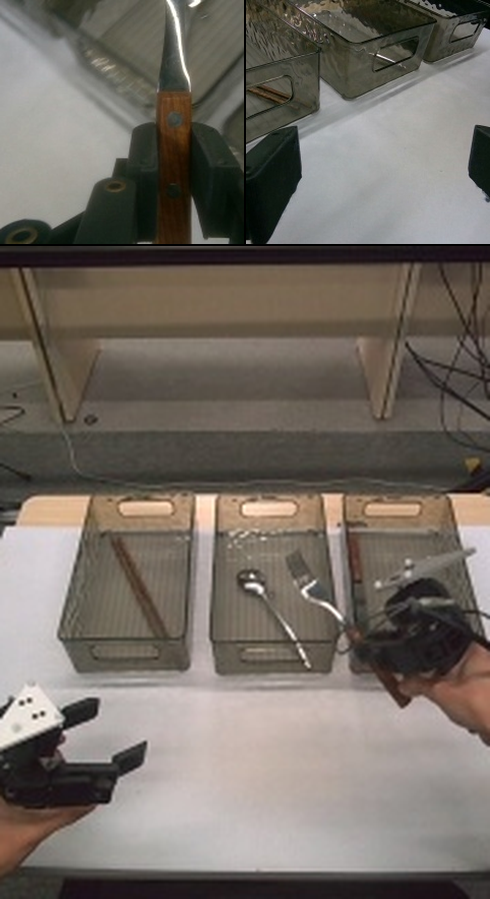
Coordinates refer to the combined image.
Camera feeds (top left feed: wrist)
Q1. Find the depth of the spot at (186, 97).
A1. Around 0.09 m.

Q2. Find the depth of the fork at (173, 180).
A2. Around 0.09 m.

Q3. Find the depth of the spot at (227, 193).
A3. Around 0.07 m.

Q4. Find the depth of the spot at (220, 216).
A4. Around 0.07 m.

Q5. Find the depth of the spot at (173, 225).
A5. Around 0.08 m.

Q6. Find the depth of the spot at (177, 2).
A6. Around 0.09 m.

